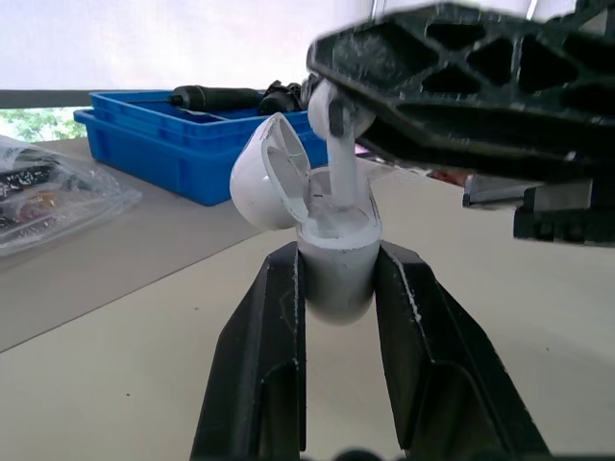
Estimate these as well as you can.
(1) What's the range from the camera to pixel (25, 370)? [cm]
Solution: 18.8 centimeters
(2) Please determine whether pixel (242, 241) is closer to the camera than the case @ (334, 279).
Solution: no
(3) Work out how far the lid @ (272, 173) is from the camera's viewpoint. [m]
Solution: 0.075 meters
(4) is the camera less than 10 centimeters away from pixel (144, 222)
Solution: no
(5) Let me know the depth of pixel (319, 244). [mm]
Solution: 79 millimeters
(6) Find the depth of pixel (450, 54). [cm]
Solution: 6.3 centimeters
